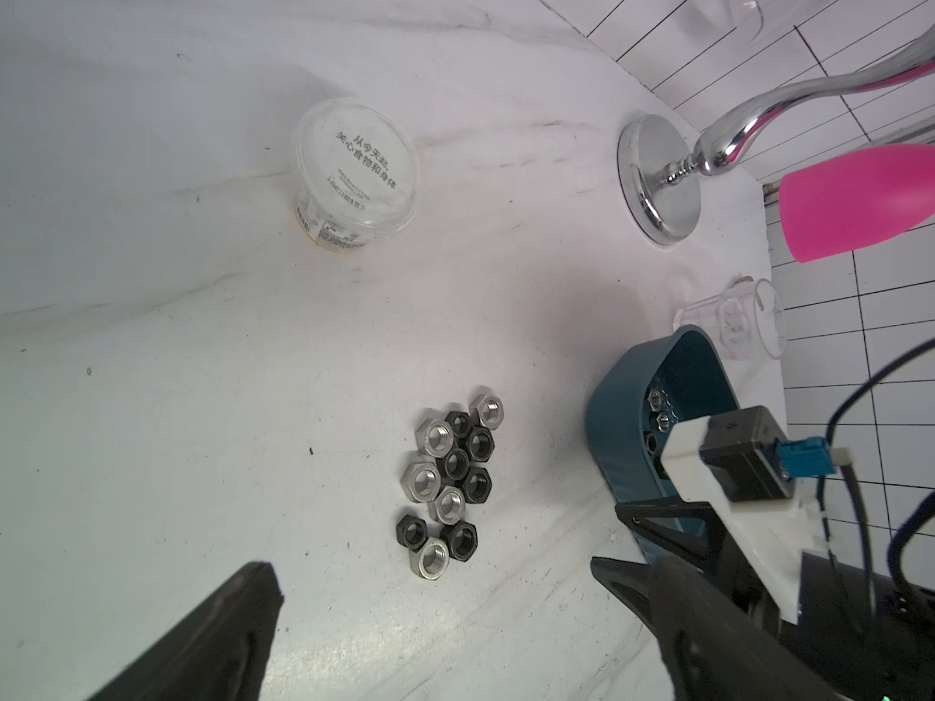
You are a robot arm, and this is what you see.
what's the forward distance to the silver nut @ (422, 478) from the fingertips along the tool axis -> about 5.7 inches
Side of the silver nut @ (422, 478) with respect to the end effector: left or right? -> left
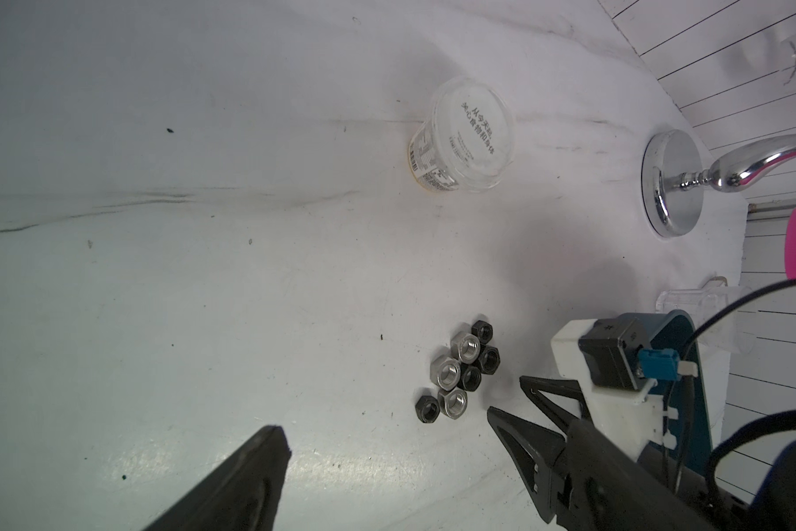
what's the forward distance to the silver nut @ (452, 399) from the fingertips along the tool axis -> about 4.9 inches
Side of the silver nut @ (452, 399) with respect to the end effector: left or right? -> right
